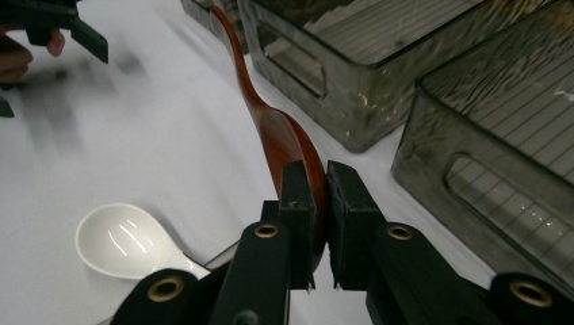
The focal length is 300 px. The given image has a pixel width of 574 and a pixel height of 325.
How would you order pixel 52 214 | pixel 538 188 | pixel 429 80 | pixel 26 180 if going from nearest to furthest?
pixel 538 188, pixel 429 80, pixel 52 214, pixel 26 180

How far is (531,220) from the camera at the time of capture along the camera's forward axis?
17.0 centimetres

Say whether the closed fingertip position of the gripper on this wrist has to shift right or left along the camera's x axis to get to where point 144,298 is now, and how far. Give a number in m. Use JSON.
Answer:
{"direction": "left", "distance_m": 0.034}

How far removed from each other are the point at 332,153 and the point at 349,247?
151mm

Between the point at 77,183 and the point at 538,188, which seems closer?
the point at 538,188

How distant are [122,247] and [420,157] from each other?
185 mm

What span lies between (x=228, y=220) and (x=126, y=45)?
0.937 ft

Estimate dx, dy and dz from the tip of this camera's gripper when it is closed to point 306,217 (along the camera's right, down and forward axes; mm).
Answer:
(-4, 7, -40)

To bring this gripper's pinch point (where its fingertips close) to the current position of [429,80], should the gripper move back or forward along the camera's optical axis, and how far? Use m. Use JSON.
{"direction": "forward", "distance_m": 0.034}

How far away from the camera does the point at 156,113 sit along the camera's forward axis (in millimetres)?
273

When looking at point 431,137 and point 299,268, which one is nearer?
point 299,268

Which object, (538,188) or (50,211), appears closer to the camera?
(538,188)

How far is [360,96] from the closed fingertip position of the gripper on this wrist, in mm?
84

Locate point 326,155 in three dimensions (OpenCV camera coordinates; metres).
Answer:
(0.030, -0.006, 0.220)

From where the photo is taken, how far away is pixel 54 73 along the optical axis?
1.101ft

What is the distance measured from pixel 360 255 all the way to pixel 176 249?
5.40 inches

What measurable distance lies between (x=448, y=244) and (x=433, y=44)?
119mm

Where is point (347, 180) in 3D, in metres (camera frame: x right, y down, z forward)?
(0.018, 0.005, 0.087)

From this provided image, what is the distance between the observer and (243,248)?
62 mm

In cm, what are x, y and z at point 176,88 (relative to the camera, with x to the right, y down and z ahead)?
(-10.9, -7.3, 29.1)

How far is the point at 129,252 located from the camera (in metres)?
0.179

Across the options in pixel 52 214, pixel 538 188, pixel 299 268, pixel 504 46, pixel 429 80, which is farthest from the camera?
pixel 52 214

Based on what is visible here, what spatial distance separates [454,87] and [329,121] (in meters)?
0.082

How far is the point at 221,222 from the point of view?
0.197 meters

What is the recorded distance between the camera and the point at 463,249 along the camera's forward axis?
0.551 feet

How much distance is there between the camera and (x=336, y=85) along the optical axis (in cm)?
18.4

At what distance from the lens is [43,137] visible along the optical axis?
0.895 ft
